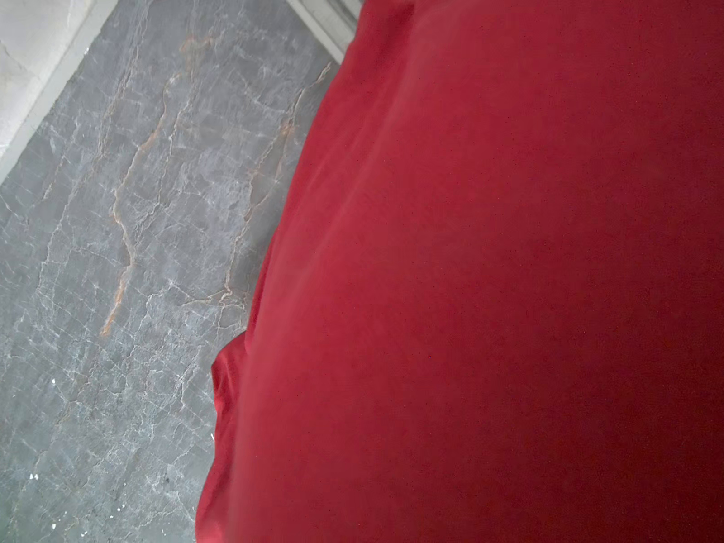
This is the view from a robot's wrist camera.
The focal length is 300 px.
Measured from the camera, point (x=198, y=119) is 0.221 m away.
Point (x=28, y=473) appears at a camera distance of 0.278 m.
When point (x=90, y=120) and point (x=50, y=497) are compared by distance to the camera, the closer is point (x=90, y=120).
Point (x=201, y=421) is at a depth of 0.247 m.
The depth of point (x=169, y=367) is 0.245 m.
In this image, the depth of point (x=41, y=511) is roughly 0.281 m.
